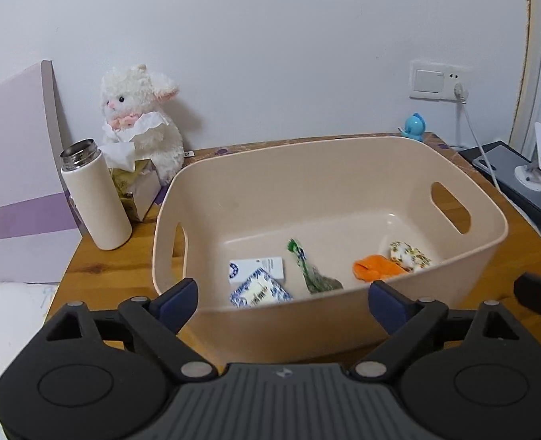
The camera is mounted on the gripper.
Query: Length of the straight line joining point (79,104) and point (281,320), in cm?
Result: about 62.9 cm
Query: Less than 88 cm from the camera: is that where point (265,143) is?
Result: yes
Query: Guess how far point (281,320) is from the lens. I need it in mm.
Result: about 181 mm
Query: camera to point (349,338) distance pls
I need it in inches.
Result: about 8.8 in
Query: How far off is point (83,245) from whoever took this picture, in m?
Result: about 0.402 m
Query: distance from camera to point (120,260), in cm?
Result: about 37.4 cm
